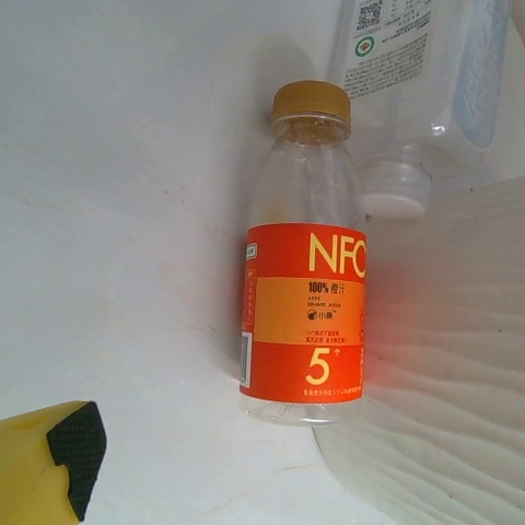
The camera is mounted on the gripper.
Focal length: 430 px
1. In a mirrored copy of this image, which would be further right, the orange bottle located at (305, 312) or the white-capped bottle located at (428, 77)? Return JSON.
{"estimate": "the orange bottle"}
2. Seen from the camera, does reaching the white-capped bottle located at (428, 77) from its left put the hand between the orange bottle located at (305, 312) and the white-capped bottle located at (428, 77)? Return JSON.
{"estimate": "yes"}
